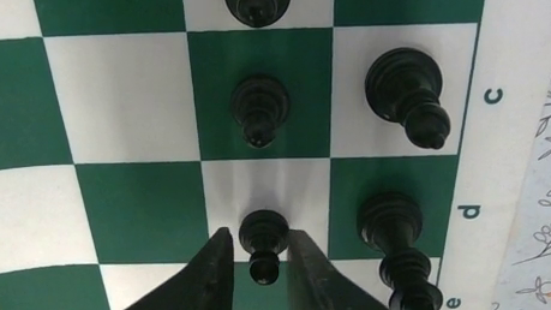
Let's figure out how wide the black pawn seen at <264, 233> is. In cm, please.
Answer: 1.3 cm wide.
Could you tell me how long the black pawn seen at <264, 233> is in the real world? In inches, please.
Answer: About 0.9 in.
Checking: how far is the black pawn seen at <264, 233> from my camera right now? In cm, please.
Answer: 15.4 cm from the camera.
